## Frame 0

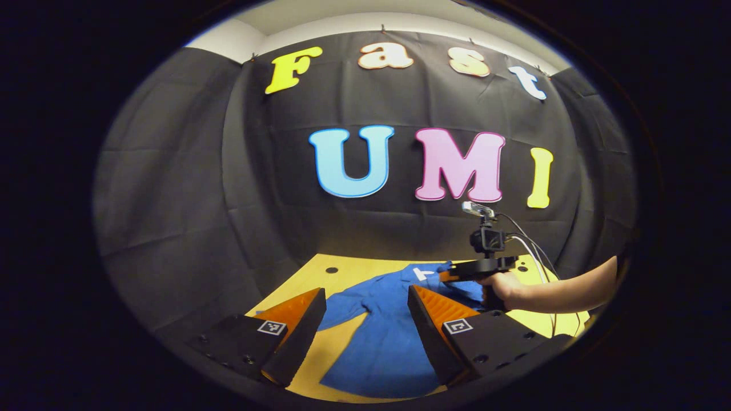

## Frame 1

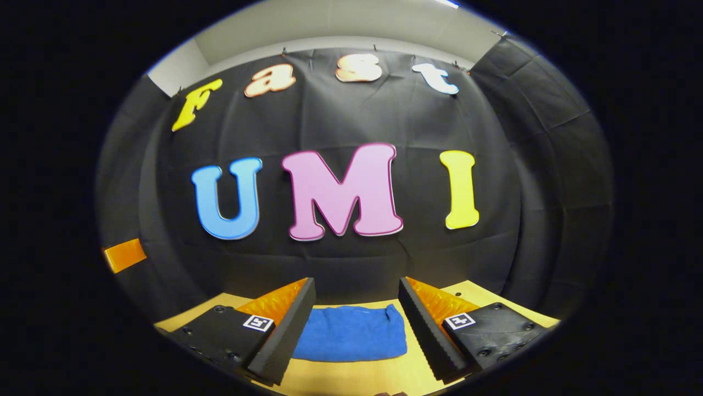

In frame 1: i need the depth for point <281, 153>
About 49.8 cm from the camera.
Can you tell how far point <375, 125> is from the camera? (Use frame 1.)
I'd say 51.3 cm.
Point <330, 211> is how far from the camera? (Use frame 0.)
About 72.2 cm from the camera.
